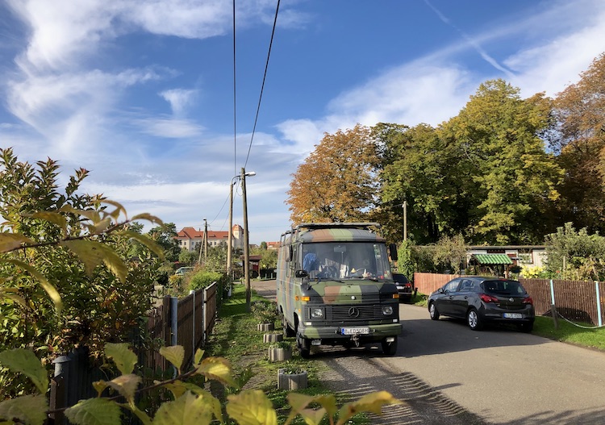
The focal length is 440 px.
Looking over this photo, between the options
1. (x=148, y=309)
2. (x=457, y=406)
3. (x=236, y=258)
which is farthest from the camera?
(x=236, y=258)

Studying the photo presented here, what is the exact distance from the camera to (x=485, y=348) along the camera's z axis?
1034 centimetres

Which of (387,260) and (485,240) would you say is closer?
(387,260)

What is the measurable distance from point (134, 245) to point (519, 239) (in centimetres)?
4011

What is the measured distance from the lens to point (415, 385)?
7.25 m

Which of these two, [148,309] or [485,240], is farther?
[485,240]

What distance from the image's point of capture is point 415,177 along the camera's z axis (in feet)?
127

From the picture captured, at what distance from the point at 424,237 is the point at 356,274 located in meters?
34.6

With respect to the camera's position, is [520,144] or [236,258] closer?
[520,144]

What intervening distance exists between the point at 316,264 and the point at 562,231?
13.6 m

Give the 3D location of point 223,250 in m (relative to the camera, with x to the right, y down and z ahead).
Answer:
(-10.73, 5.12, 59.16)

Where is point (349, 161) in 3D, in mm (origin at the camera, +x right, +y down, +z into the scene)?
(4183, -4504, 38844)

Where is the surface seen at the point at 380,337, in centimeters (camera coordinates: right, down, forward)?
(164, 264, 926)

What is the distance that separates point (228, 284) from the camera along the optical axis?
2855 cm

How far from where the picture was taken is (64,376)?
2.59 m

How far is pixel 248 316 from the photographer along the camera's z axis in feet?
57.8

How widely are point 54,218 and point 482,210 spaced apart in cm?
4100

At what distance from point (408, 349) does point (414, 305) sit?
1312cm

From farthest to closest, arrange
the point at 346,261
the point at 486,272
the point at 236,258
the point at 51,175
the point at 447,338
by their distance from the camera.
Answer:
the point at 236,258 > the point at 486,272 > the point at 447,338 > the point at 346,261 > the point at 51,175

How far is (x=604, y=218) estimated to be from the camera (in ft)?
114

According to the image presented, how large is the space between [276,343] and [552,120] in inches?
1445

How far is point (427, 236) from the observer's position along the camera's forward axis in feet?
141

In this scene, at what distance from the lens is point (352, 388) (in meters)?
6.95
